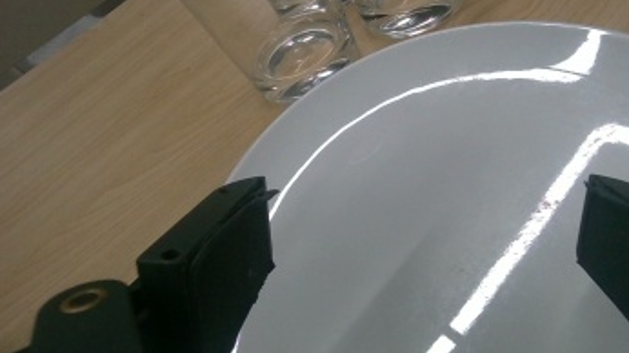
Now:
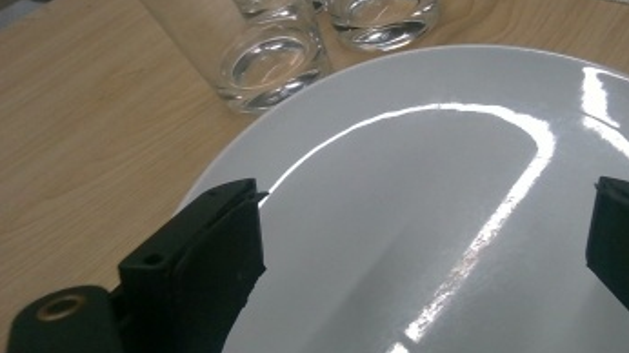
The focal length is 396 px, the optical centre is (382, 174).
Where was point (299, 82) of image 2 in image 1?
[329, 71]
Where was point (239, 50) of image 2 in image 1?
[273, 44]
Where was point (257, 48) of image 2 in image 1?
[290, 41]
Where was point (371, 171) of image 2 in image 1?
[399, 151]
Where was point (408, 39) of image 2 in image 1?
[433, 22]
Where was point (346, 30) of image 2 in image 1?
[372, 18]
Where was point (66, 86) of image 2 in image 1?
[124, 88]
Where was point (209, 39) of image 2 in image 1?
[246, 35]
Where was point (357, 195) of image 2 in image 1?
[386, 174]
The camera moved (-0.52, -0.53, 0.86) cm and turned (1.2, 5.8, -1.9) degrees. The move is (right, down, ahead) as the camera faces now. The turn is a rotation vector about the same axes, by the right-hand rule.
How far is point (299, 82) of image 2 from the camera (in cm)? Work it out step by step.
Match in image 1: (329, 71)
Lens distortion: small
Corrected for the turn = (329, 71) rotated by (-1.2, -5.8, 1.9) degrees = (291, 76)
Shift in x = 291 - 299 = -8 px, too small to triangulate
Depth by eye ≈ 19.8 cm
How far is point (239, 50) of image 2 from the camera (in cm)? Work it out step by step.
Match in image 1: (273, 44)
Lens distortion: small
Corrected for the turn = (273, 44) rotated by (-1.2, -5.8, 1.9) degrees = (234, 45)
Shift in x = 234 - 239 = -5 px, too small to triangulate
Depth by eye ≈ 17.6 cm
